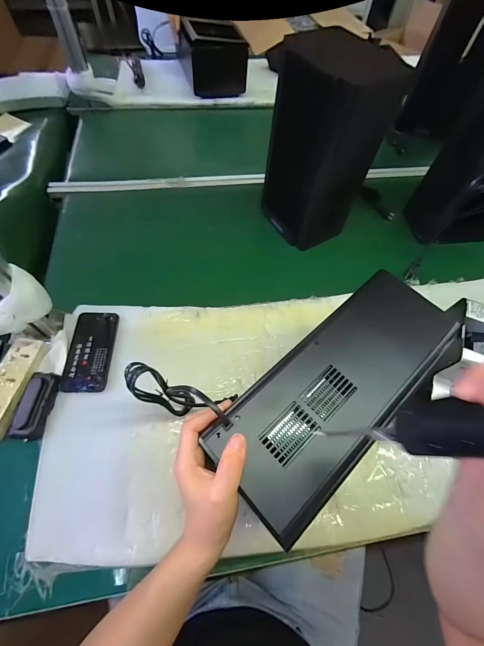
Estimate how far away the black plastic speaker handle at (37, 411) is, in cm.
47.7
